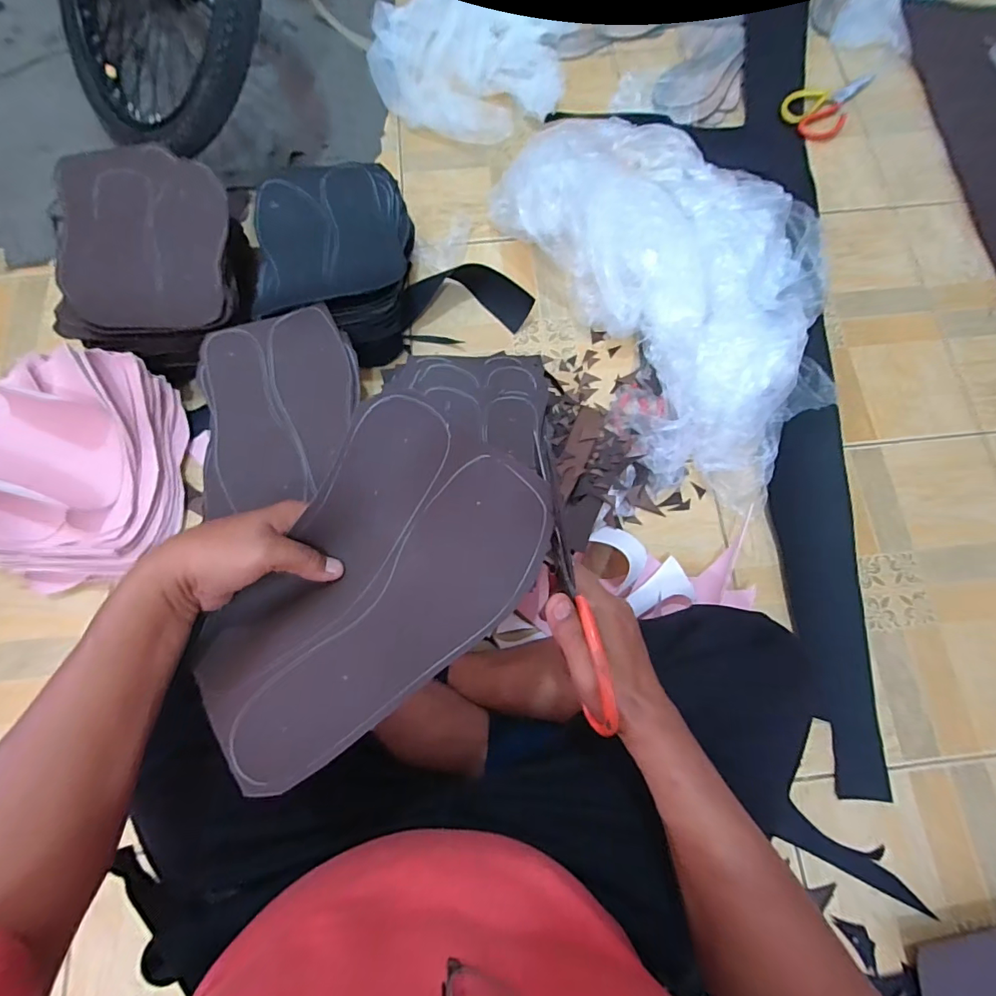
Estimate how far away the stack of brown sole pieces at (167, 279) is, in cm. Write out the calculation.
Opposite edges: (154, 145), (154, 373)
Physical size across the view ≈ 31.1 cm
Apparent size = 373 − 145 = 228 px
Focal length ≈ 480 px
Depth = focal length × physical size / apparent size = 480 × 31.1 / 228 = 65.5 cm
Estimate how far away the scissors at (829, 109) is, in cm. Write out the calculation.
Opposite edges: (783, 100), (871, 83)
Physical size across the view ≈ 15.8 cm
Apparent size = √((871 − 783)² + (100 − 83)²) = 90 px
Depth = focal length × physical size / apparent size = 480 × 15.8 / 90 = 84.3 cm
